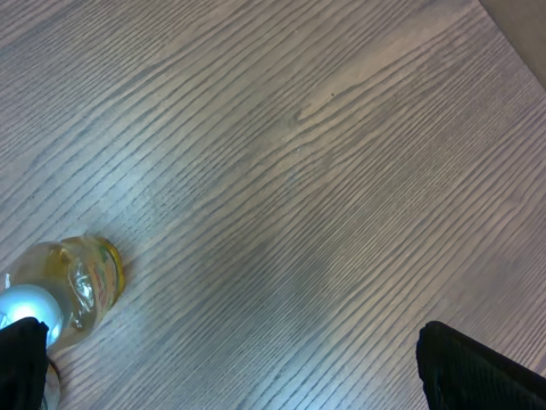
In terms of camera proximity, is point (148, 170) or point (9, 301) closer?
point (9, 301)

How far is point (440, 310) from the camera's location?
1.294ft

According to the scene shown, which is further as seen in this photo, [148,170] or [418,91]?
[418,91]

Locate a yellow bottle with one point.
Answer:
(63,284)

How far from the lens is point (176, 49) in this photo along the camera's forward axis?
0.334 m

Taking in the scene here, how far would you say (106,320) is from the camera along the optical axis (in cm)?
30.5

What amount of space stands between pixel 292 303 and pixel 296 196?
101 millimetres

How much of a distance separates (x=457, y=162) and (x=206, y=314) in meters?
0.306

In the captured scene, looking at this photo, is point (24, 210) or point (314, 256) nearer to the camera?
point (24, 210)

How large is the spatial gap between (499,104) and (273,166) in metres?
0.274

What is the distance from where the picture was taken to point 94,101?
31.2 centimetres

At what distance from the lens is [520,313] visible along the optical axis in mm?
420

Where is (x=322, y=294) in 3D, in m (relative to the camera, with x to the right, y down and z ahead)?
(0.047, 0.086, 0.360)

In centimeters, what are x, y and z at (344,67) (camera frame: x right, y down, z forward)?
(7.1, -13.9, 38.1)

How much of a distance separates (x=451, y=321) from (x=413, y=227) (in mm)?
106

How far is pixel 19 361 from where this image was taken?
0.078 metres

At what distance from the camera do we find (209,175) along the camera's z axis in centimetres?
33.6

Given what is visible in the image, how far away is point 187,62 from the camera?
336 mm
